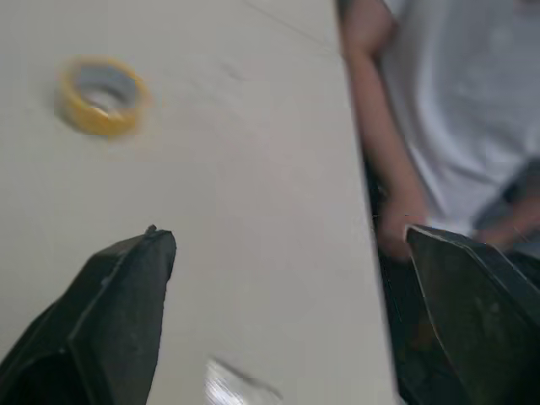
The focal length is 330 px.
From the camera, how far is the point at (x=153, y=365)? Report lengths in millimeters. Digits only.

78

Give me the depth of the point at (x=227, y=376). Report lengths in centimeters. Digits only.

15.6

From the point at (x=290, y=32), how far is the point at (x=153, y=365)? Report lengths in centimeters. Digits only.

36.1

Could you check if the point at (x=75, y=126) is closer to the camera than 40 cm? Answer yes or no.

Yes

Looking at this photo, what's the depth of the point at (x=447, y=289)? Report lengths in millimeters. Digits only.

79

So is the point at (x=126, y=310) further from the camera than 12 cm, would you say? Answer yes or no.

No

